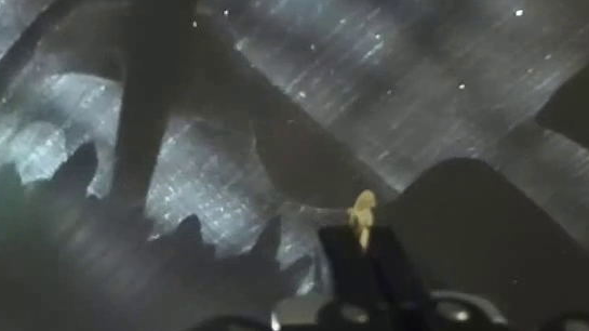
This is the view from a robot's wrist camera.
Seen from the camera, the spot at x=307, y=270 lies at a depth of 28.2 cm.
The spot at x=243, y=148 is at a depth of 25.8 cm.
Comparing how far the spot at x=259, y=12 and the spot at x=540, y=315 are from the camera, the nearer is the spot at x=259, y=12.
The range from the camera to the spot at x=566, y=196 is 26.9 cm.
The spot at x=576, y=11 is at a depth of 23.8 cm.
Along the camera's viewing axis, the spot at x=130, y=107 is 24.9 cm out.
